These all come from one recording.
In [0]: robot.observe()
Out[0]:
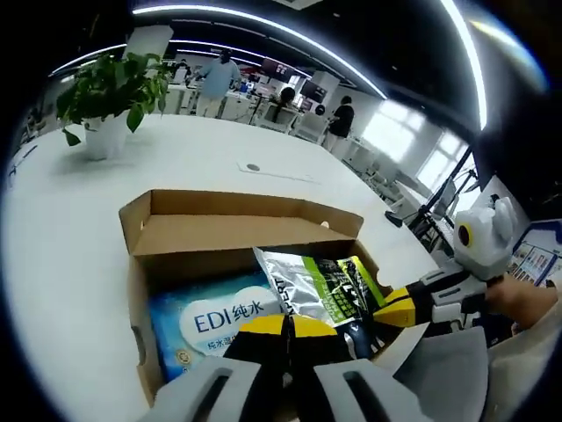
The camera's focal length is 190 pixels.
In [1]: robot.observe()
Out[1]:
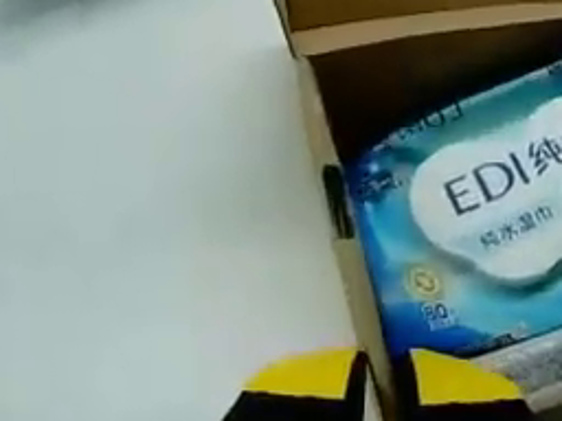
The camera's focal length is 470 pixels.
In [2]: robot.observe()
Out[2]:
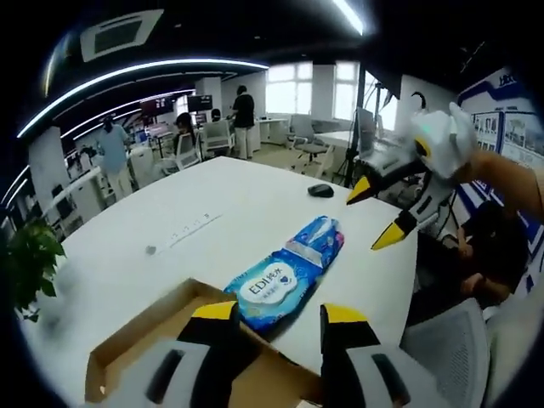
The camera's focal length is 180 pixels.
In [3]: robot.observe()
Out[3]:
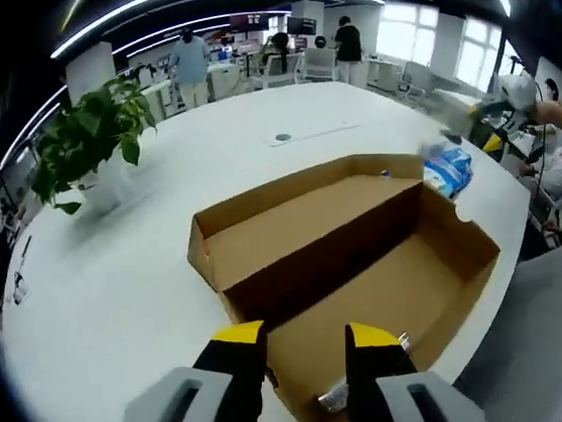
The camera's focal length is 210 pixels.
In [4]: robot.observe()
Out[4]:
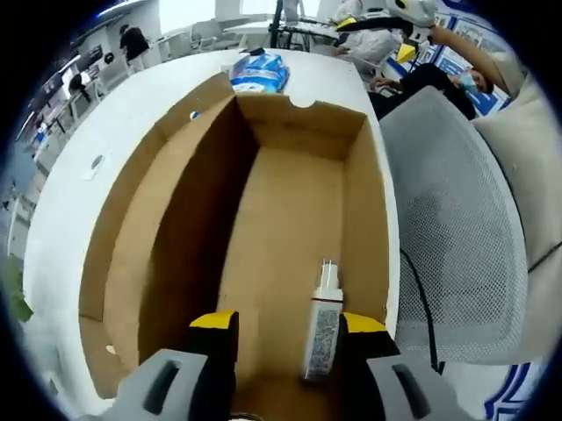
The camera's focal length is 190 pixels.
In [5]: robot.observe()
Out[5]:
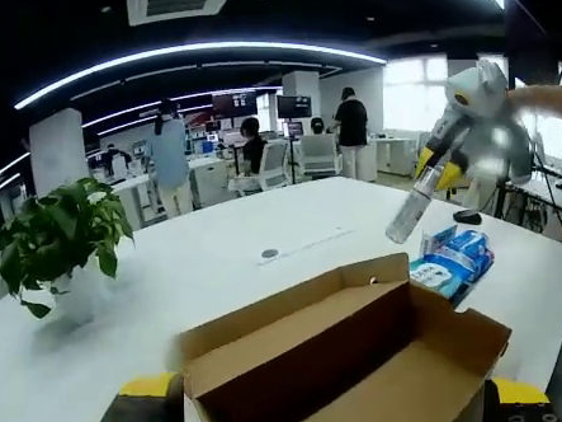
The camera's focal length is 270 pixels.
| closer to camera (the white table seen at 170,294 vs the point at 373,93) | The white table seen at 170,294. |
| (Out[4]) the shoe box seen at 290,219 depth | 207 millimeters. |
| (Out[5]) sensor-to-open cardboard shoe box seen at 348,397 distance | 243 millimeters. |
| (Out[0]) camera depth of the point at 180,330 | 137 millimeters. |
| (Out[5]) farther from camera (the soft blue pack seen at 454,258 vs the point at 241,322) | The soft blue pack seen at 454,258. |
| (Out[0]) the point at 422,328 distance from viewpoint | 310 millimeters. |
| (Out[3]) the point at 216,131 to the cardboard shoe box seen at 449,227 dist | 637 millimeters. |
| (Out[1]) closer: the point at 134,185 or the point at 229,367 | The point at 229,367. |
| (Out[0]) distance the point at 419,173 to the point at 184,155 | 4758 millimeters. |
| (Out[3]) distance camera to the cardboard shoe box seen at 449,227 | 229 millimeters. |
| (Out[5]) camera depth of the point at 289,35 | 3873 millimeters. |
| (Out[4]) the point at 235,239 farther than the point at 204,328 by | 115 millimeters. |
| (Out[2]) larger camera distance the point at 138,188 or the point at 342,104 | The point at 342,104. |
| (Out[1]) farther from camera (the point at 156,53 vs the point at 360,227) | The point at 156,53. |
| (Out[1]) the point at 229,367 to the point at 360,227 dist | 91 millimeters. |
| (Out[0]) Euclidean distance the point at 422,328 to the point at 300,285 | 395 millimeters. |
